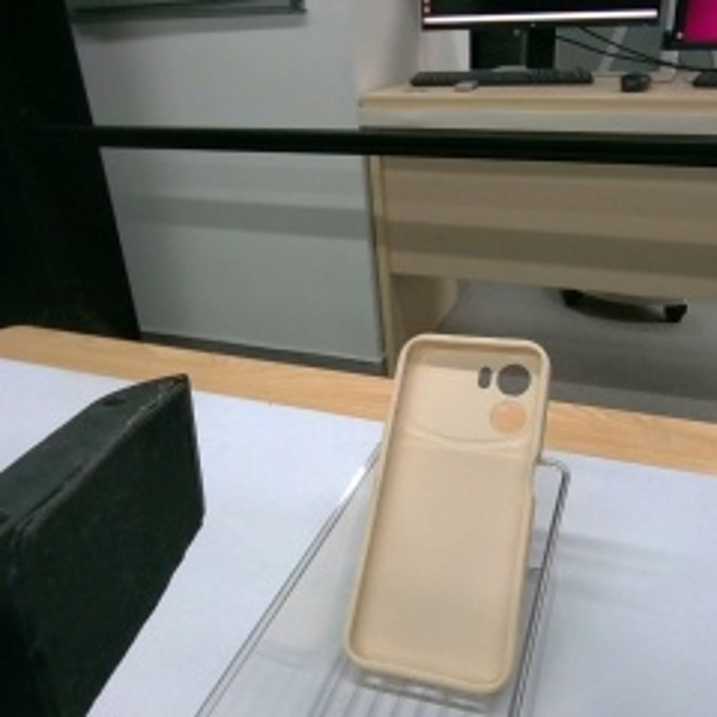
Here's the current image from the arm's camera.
What's the real length of the beige soft-plastic phone case, longest dimension?
(A) 0.31 meters
(B) 0.17 meters
(B) 0.17 meters
How wide do my fingers need to spread to hold the beige soft-plastic phone case?
(A) 0.08 meters
(B) 0.15 meters
(A) 0.08 meters
What depth would a depth sensor at the camera report for the beige soft-plastic phone case?
(A) 0.14 meters
(B) 0.30 meters
(B) 0.30 meters
